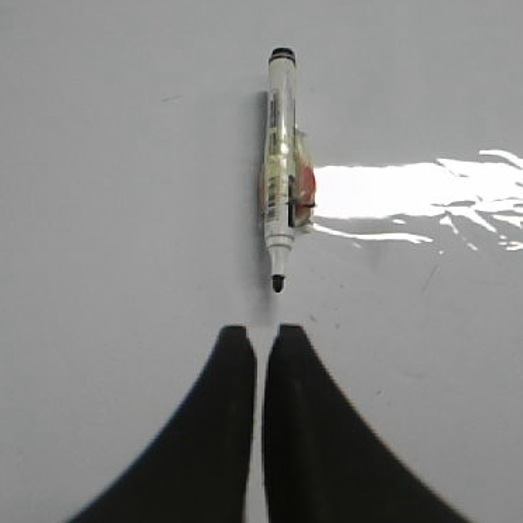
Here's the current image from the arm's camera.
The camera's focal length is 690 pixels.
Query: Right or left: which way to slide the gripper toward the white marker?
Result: Right.
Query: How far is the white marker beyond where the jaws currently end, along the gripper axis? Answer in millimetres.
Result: 228 mm.
